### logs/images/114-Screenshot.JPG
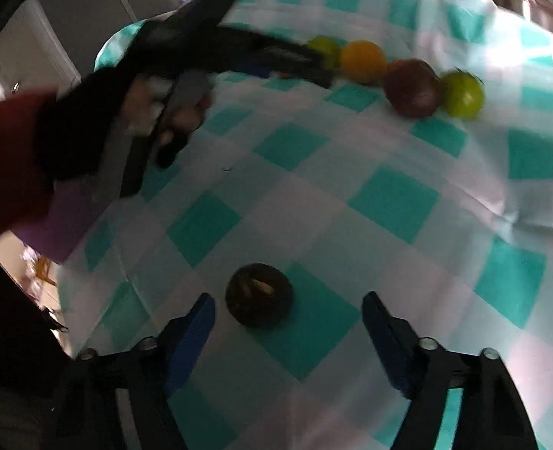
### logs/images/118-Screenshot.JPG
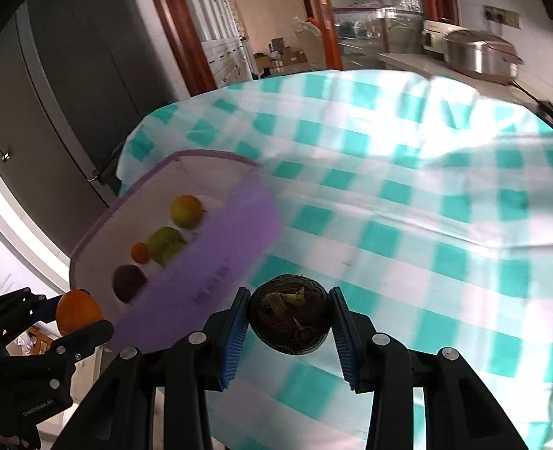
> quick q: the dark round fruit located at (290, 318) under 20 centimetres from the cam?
yes
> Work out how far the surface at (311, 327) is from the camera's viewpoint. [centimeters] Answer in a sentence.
From the viewpoint of this photo, the surface at (311, 327) is 9.8 centimetres away.
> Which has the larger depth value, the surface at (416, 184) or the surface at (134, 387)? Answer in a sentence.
Between the surface at (416, 184) and the surface at (134, 387), the object deeper in the scene is the surface at (416, 184).
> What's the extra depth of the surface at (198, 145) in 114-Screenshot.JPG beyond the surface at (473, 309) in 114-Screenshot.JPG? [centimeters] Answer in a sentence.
The additional distance from the camera to the surface at (198, 145) in 114-Screenshot.JPG, beyond the surface at (473, 309) in 114-Screenshot.JPG, is 16.8 centimetres.
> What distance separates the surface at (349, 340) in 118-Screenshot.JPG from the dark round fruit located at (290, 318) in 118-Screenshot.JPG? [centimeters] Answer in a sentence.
As the crow flies, the surface at (349, 340) in 118-Screenshot.JPG to the dark round fruit located at (290, 318) in 118-Screenshot.JPG is 3.1 centimetres.
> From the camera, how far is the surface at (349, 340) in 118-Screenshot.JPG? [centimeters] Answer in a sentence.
From where the picture was taken, the surface at (349, 340) in 118-Screenshot.JPG is about 7.6 centimetres away.
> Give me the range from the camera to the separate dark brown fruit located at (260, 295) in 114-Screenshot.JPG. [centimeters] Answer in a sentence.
From the lens, the separate dark brown fruit located at (260, 295) in 114-Screenshot.JPG is about 12.9 centimetres away.
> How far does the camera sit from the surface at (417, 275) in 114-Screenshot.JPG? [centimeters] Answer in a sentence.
Along the camera's viewing axis, the surface at (417, 275) in 114-Screenshot.JPG is 13.3 centimetres out.
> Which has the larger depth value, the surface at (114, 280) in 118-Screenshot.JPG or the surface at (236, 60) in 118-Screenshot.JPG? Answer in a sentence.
Between the surface at (236, 60) in 118-Screenshot.JPG and the surface at (114, 280) in 118-Screenshot.JPG, the one that lies farther from the camera is the surface at (236, 60) in 118-Screenshot.JPG.
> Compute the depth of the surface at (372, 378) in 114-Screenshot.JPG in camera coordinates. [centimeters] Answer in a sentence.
The surface at (372, 378) in 114-Screenshot.JPG has a depth from the camera of 10.8 centimetres.
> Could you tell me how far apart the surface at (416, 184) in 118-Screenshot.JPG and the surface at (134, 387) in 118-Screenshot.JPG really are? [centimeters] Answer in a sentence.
In the real scene, the surface at (416, 184) in 118-Screenshot.JPG and the surface at (134, 387) in 118-Screenshot.JPG are separated by 45.7 centimetres, point to point.
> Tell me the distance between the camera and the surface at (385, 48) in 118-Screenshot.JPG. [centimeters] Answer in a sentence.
The surface at (385, 48) in 118-Screenshot.JPG lies at roughly 98.8 centimetres from the camera.
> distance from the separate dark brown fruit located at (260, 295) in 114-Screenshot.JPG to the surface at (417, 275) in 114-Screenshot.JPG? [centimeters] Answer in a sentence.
The distance from the separate dark brown fruit located at (260, 295) in 114-Screenshot.JPG to the surface at (417, 275) in 114-Screenshot.JPG is 10.2 centimetres.
